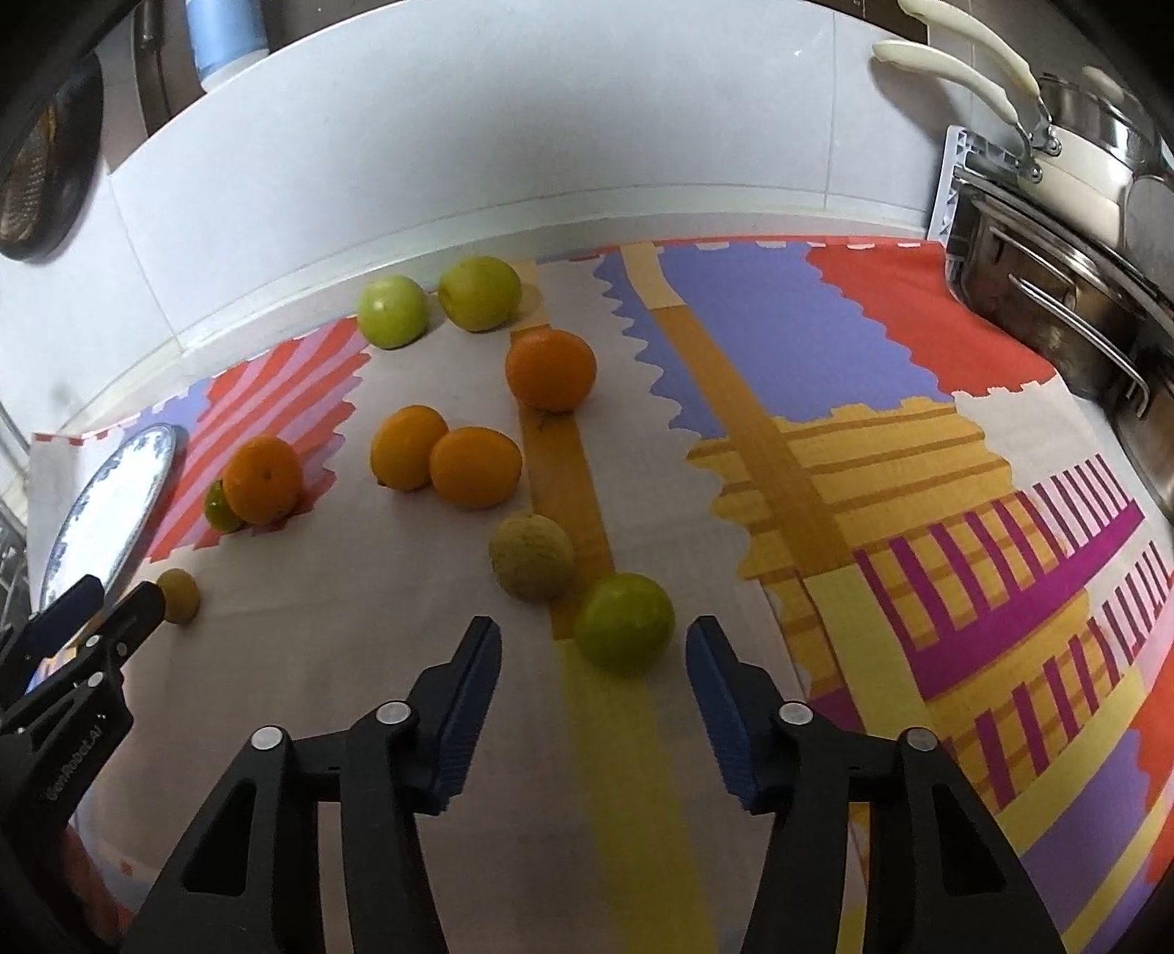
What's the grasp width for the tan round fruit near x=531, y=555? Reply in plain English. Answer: It's about 1.1 inches across.
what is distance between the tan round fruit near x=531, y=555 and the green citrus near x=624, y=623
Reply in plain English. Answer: Roughly 1.4 inches.
